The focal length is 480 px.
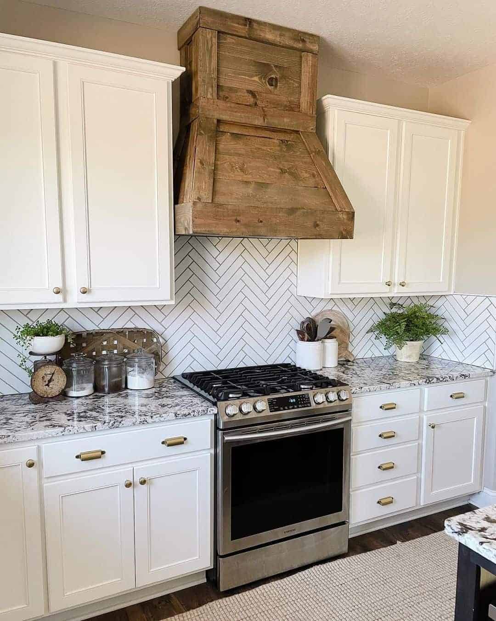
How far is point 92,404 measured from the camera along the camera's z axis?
2.31 meters

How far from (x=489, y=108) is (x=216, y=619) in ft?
10.9

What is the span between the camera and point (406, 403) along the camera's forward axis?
2.88 m

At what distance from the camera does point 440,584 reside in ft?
8.14

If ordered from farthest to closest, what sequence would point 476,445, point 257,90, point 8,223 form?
point 476,445, point 257,90, point 8,223

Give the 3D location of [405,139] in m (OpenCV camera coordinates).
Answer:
(0.99, -1.07, 3.05)

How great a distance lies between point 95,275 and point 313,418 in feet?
4.28

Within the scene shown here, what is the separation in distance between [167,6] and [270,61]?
58cm

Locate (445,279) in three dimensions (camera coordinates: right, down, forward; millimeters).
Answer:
(1360, -214, 3344)

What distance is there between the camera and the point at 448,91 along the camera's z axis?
11.2ft

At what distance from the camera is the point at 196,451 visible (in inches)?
90.3

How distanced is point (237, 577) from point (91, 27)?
2871 millimetres

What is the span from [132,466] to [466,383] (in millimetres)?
2138

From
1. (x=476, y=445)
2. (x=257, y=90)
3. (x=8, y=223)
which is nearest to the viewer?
(x=8, y=223)

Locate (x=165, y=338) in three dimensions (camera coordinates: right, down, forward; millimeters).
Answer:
(-479, 164, 2816)

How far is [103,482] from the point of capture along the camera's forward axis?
6.91ft

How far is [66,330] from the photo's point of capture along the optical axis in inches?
98.1

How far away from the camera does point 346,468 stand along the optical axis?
8.72 feet

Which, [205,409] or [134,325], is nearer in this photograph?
[205,409]

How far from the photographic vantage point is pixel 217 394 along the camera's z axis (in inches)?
92.2

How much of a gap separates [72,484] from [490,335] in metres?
2.63

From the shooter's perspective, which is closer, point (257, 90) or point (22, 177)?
point (22, 177)

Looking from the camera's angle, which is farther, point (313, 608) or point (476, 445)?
point (476, 445)
